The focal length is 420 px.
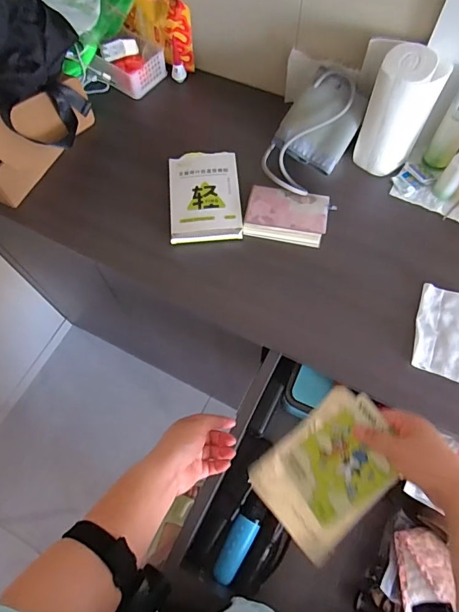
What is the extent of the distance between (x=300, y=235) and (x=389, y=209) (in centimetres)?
17.1

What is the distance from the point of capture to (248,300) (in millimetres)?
693

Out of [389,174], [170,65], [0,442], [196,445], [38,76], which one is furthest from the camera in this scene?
[0,442]

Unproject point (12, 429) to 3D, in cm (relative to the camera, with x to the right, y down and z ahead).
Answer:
(-69.2, 39.3, 135.6)

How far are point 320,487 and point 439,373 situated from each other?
0.854ft

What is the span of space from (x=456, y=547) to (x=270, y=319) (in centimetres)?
39.1

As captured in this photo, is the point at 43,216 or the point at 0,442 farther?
the point at 0,442

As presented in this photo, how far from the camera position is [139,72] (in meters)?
0.81

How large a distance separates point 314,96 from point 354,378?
0.47m

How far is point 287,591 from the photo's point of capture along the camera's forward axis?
61.0cm

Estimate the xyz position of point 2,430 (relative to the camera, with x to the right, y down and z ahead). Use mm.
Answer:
(-716, 392, 1336)

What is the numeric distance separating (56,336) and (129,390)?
33.1 cm

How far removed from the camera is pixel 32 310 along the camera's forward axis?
1193 mm

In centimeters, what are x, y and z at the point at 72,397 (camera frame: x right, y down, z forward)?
(-54.0, 31.5, 146.2)

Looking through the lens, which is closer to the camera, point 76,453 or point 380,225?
point 380,225

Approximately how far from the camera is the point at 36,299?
3.884 feet

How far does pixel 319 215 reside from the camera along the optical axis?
0.69m

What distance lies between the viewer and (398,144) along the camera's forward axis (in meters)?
0.71

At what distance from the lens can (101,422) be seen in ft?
4.95

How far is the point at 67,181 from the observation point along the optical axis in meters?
0.83

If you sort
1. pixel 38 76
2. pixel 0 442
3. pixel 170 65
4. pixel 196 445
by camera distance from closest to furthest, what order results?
pixel 196 445 → pixel 38 76 → pixel 170 65 → pixel 0 442

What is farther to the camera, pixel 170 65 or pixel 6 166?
pixel 170 65

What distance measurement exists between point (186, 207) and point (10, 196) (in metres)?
0.30
